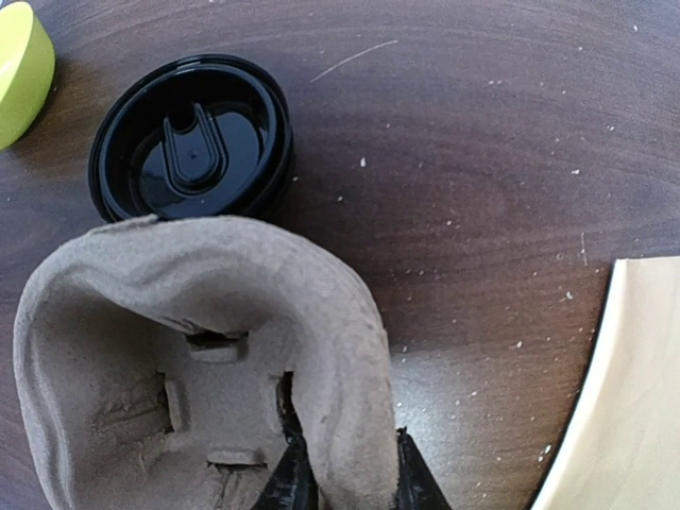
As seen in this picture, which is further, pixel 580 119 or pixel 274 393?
pixel 580 119

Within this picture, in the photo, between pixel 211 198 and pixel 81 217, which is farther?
pixel 81 217

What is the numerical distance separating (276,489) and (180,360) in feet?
0.201

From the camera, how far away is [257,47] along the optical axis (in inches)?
6.81

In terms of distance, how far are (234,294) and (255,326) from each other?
0.085ft

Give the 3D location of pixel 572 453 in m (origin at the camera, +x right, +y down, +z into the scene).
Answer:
(0.133, 0.112, 0.165)

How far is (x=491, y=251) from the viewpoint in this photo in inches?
6.71

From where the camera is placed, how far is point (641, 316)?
160 mm

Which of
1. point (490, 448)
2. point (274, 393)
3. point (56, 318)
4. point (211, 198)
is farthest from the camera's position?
point (490, 448)

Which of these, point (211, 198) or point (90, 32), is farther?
point (90, 32)

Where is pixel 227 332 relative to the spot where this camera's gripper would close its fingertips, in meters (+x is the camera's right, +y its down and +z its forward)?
(-0.037, -0.033, 0.006)

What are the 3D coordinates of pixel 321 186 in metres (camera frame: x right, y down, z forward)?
(-0.014, -0.039, 0.172)

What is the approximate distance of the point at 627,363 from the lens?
0.525 feet

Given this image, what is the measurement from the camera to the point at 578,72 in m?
0.172

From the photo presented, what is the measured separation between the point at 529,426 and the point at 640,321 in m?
0.090

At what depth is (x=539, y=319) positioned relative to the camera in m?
0.170

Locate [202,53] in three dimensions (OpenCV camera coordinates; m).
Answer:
(-0.087, -0.125, 0.173)

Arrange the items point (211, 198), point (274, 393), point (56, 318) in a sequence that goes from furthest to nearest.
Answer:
point (211, 198) → point (274, 393) → point (56, 318)

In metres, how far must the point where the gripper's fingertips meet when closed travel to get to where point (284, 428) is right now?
0.025

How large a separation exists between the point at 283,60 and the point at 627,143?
216 millimetres

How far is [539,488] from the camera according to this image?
0.167 meters

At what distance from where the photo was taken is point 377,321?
0.227 ft

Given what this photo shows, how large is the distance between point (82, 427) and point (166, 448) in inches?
1.40

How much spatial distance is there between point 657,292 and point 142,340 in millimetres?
259

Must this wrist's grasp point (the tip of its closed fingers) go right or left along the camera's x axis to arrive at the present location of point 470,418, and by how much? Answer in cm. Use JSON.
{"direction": "right", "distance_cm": 6.2}

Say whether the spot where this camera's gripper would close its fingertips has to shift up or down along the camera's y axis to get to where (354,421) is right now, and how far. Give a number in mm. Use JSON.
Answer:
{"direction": "up", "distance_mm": 21}

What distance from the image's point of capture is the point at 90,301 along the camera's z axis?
0.249 ft
